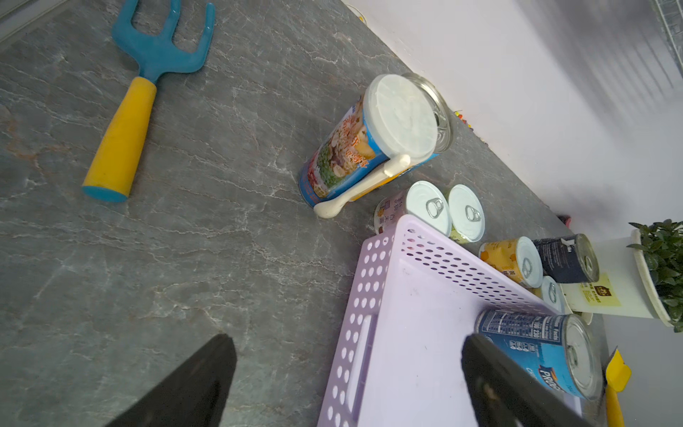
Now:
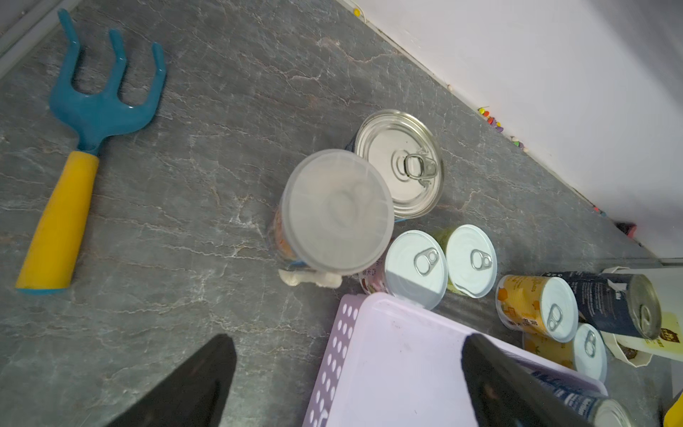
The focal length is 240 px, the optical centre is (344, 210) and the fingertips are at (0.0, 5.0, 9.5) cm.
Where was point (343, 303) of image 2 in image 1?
[366, 244]
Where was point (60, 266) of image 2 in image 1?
[124, 174]
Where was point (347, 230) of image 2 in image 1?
[411, 129]
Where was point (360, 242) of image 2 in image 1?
[420, 140]
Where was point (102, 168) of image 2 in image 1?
[157, 100]
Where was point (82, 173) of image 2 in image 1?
[144, 97]
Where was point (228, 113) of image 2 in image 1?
[264, 75]
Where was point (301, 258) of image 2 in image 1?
[385, 141]
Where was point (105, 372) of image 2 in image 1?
[156, 285]
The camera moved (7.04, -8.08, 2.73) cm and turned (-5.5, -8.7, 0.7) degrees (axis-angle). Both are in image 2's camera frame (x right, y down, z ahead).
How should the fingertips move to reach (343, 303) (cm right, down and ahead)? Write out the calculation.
Same point in image 1: (366, 244)
Lens distortion: small
With the camera's turn undone = (366, 244) rotated by (5.5, 8.7, -0.7) degrees = (403, 221)
Disparity in y = 221 - 303 = -82 px
Pixels from centre = 221 - 210 = 11 px
Depth = (focal length * move down - pixels from centre * move ahead) / disparity = (240 * (-8.08) - 11 * 2.73) / (-82) = (-1939.2 - 30.03) / (-82) = -1969.23 / (-82) = 24.0 cm
Right of the camera: about -0.1 cm
Down from the camera: about 8.8 cm
From the fingertips = (right, down, depth) - fingertips = (-0.1, 8.8, 24.0) - (0.0, 5.0, 9.5) = (-0.1, 3.8, 14.5) cm
Between the fingers? no
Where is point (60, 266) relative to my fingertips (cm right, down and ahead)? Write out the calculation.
Same point in image 1: (124, 174)
Lens distortion: small
With the camera's turn undone = (124, 174) rotated by (5.5, 8.7, -0.7) degrees = (180, 158)
Disparity in x = 180 - 60 = 120 px
Pixels from centre = 180 - 344 = -164 px
Depth = (focal length * move right - pixels from centre * move ahead) / disparity = (240 * 7.04 - (-164) * 2.73) / 120 = (1689.6 - (-447.72)) / 120 = 2137.32 / 120 = 17.8 cm
Right of the camera: about -21.1 cm
Down from the camera: about 3.9 cm
From the fingertips = (right, down, depth) - fingertips = (-21.1, 3.9, 17.8) - (0.0, 5.0, 9.5) = (-21.1, -1.1, 8.3) cm
Between the fingers? no
